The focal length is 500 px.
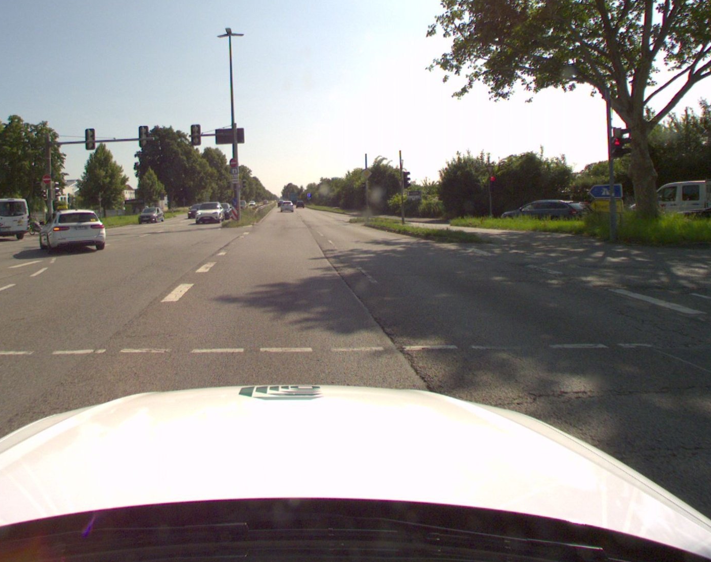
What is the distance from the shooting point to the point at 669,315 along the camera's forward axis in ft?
22.4

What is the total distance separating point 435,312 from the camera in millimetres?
6774

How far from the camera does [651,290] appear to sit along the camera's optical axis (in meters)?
8.44

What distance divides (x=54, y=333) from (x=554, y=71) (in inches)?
817

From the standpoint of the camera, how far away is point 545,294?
26.7ft

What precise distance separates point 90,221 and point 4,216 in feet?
43.7

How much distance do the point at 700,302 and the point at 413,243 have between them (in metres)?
8.83

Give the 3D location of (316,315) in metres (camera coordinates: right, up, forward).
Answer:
(-0.55, -0.44, 6.67)

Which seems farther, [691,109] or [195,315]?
[691,109]

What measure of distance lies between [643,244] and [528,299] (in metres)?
8.54

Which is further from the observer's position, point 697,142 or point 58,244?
point 697,142

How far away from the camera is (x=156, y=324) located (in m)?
6.03

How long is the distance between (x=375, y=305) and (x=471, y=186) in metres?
35.6

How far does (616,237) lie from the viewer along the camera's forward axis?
1529cm

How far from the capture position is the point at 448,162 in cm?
4373

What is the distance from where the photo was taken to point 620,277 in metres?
9.53

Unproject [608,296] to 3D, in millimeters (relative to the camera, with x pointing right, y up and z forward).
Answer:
(3513, -153, 7934)

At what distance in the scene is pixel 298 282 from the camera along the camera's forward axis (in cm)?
893

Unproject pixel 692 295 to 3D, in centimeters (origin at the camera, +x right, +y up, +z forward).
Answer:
(469, -11, 811)

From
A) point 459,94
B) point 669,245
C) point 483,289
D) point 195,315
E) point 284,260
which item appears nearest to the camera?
point 195,315

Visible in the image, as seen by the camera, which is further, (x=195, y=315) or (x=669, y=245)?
(x=669, y=245)

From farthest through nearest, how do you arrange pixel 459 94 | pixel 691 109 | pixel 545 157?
pixel 545 157 > pixel 691 109 > pixel 459 94

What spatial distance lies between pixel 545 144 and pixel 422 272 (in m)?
31.7
